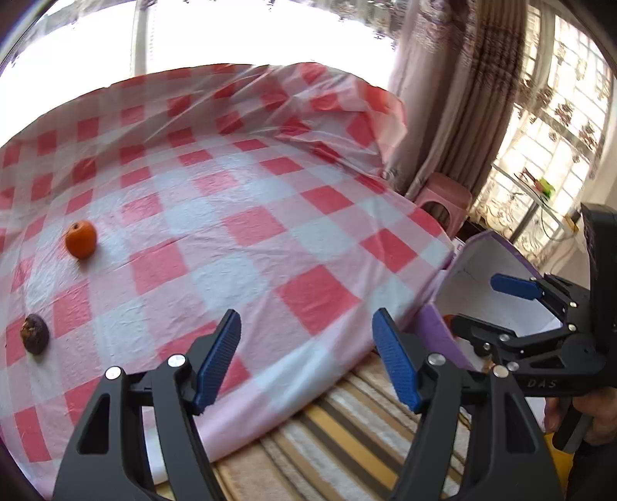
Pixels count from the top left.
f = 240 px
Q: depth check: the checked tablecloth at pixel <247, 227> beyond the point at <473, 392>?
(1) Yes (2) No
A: 1
